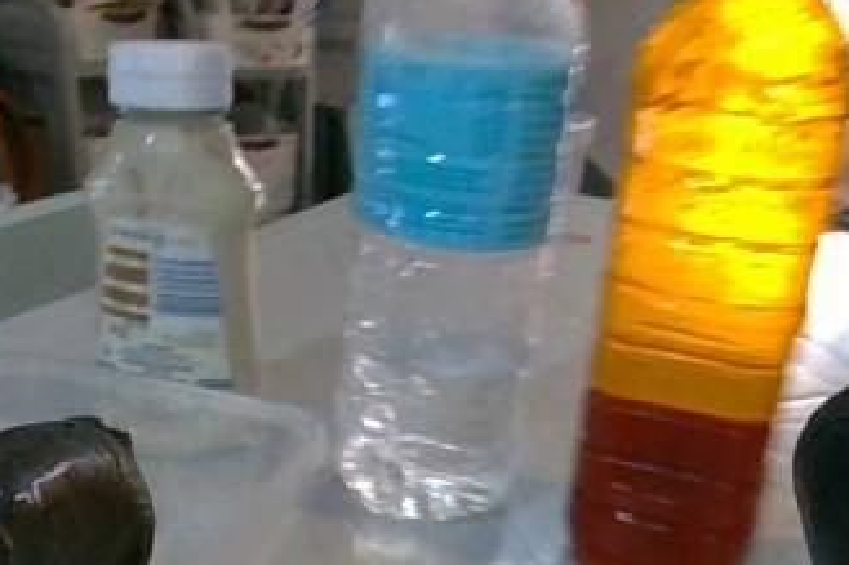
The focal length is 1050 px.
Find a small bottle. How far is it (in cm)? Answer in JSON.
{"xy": [169, 192], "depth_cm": 34.5}
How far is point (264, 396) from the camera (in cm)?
43.2
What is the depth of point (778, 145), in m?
0.260
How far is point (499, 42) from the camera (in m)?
0.283
